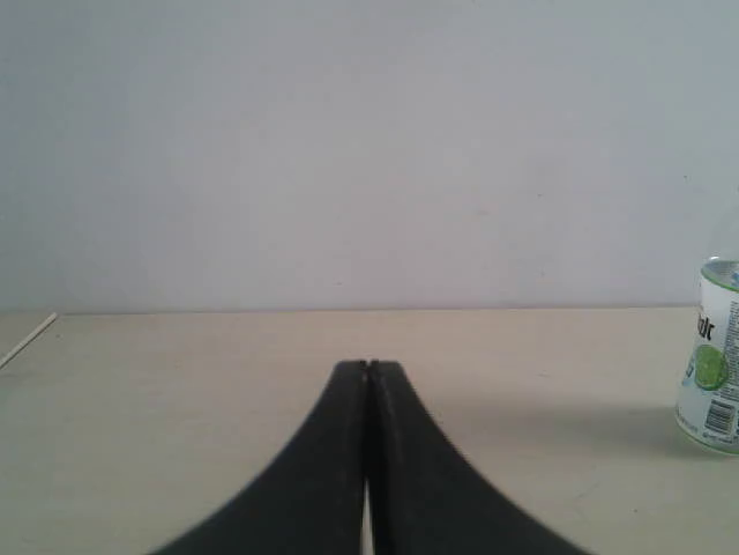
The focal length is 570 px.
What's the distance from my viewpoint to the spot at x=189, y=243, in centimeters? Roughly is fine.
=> 67
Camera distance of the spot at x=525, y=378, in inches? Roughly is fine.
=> 22
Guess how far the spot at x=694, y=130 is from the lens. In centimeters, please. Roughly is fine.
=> 62
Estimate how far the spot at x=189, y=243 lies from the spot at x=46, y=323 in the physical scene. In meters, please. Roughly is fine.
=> 0.19
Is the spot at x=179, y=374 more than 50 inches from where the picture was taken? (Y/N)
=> N
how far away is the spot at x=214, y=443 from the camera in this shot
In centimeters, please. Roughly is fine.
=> 46
